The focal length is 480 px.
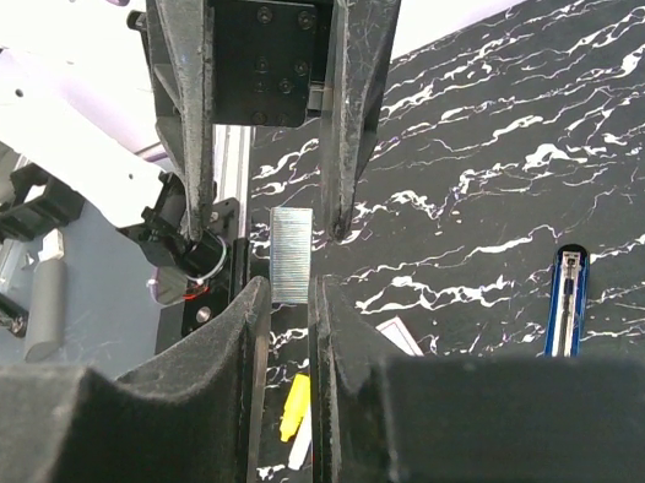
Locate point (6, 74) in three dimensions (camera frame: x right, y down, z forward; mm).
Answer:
(-258, -137, 384)

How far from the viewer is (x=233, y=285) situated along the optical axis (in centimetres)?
58.9

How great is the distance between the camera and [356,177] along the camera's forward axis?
14.3 centimetres

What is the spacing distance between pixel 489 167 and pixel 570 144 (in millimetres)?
81

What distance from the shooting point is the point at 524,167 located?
495 millimetres

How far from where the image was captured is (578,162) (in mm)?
470

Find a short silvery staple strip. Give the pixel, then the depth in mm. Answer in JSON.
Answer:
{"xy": [291, 253], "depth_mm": 149}

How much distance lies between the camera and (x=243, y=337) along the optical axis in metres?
0.092

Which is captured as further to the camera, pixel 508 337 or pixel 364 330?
pixel 508 337

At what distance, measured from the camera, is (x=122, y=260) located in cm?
72.7

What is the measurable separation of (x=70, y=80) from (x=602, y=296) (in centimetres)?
78.1

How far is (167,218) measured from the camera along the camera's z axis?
1.685 feet

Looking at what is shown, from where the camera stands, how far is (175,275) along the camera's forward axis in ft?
2.120

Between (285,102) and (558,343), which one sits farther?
(558,343)

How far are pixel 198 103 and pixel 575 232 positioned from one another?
1.311 feet

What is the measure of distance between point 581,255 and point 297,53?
321mm

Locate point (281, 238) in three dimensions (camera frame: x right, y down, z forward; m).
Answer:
(-0.013, -0.001, 0.148)

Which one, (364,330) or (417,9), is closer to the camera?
(364,330)
